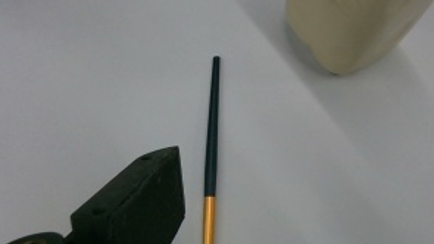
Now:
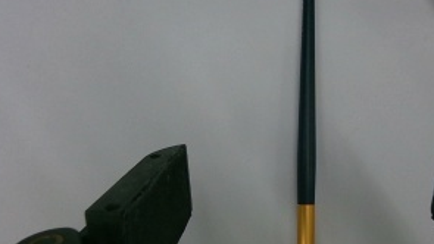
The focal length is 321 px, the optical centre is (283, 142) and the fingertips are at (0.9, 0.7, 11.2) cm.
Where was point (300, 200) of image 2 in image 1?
[205, 194]
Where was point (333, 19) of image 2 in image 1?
[231, 82]
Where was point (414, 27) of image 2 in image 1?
[284, 86]
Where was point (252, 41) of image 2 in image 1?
[177, 95]
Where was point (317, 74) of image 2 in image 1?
[220, 114]
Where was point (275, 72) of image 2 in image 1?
[192, 113]
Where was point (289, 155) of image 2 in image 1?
[199, 165]
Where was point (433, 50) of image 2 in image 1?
[296, 100]
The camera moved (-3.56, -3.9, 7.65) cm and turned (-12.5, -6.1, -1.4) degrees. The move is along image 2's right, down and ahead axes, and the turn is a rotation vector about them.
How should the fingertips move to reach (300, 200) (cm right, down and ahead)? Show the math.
Match in image 1: (205, 194)
Lens distortion: small
Without the rotation = (205, 194) rotated by (12.5, 6.1, 1.4) degrees = (241, 122)
Shift in y = 122 - 200 = -78 px
Pixels from centre = 122 - 142 = -20 px
Depth = (focal length * move down - pixels from centre * move ahead) / shift = (321 * (-3.9) - (-20) * 7.65) / (-78) = (-1251.9 - (-153)) / (-78) = -1098.9 / (-78) = 14.1 cm
Right of the camera = (x - centre x) * depth / focal length = (300 - 283) * 14.1 / 321 = 0.7 cm
Down from the camera = (y - centre y) * depth / focal length = (200 - 142) * 14.1 / 321 = 2.5 cm
From the fingertips = (right, down, depth) - fingertips = (0.7, 2.5, 14.1) - (0.9, 0.7, 11.2) = (-0.2, 1.8, 2.9) cm
Would closing now pinch that exact spot? no
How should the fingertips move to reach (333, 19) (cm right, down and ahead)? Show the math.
Match in image 1: (231, 82)
Lens distortion: small
Without the rotation = (231, 82) rotated by (12.5, 6.1, 1.4) degrees = (266, 5)
Shift in x = 266 - 333 = -67 px
Pixels from centre = 266 - 283 = -17 px
Depth = (focal length * move right - pixels from centre * move ahead) / shift = (321 * (-3.56) - (-17) * 7.65) / (-67) = (-1142.76 - (-130.05)) / (-67) = -1012.71 / (-67) = 15.1 cm
Right of the camera = (x - centre x) * depth / focal length = (333 - 283) * 15.1 / 321 = 2.4 cm
Down from the camera = (y - centre y) * depth / focal length = (19 - 142) * 15.1 / 321 = -5.8 cm
From the fingertips = (right, down, depth) - fingertips = (2.4, -5.8, 15.1) - (0.9, 0.7, 11.2) = (1.5, -6.5, 3.9) cm
Would closing now pinch that exact spot? no
